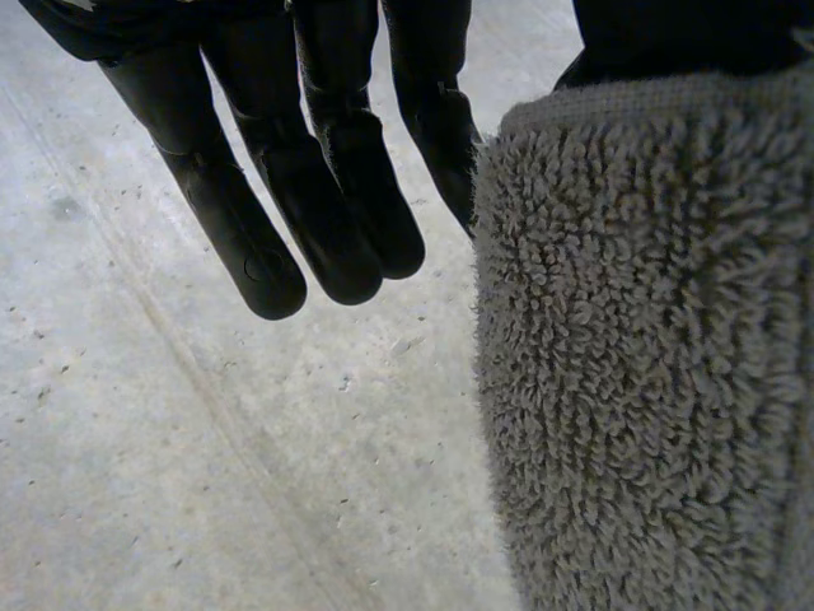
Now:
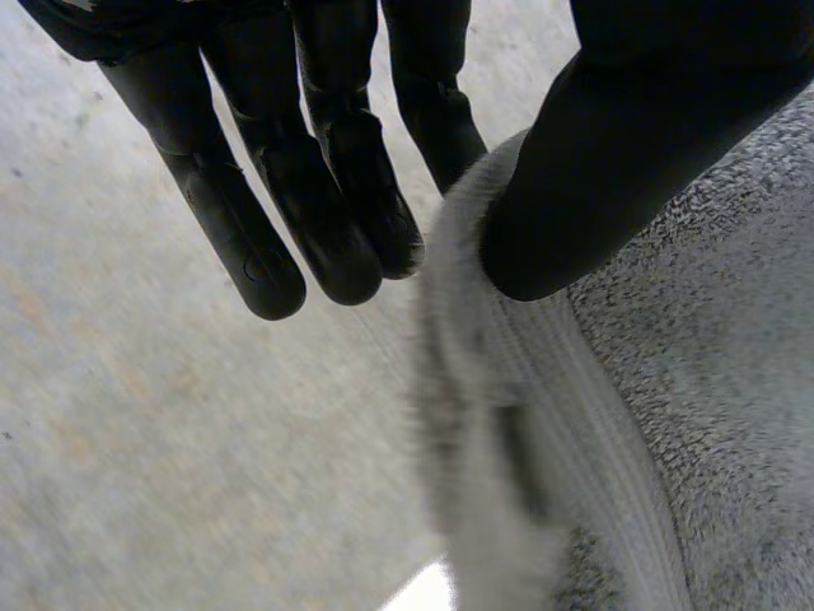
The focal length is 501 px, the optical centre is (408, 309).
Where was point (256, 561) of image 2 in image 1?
out of view
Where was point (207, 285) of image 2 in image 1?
[152, 571]
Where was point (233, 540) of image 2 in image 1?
out of view
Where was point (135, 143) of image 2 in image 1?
[95, 413]
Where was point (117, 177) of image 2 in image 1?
[69, 452]
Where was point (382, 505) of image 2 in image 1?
out of view
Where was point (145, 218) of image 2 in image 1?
[92, 495]
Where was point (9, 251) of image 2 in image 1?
out of view
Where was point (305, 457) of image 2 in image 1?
out of view
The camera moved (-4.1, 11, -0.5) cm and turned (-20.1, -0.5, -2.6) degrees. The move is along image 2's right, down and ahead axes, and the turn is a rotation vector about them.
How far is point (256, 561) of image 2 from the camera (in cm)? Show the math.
Match in image 1: out of view, so can't triangulate
Depth ~ 64.6 cm
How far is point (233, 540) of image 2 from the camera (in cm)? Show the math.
Match in image 1: out of view, so can't triangulate
Depth ~ 64.1 cm
